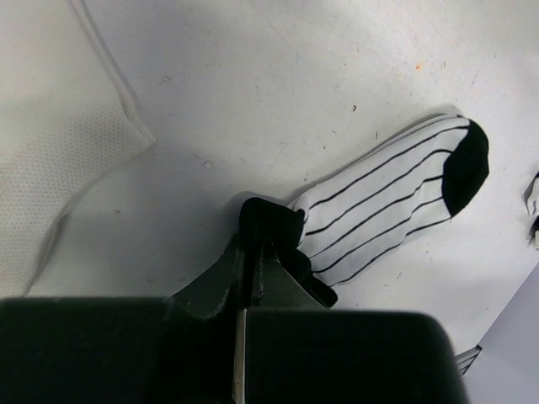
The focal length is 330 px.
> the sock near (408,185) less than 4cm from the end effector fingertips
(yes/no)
No.
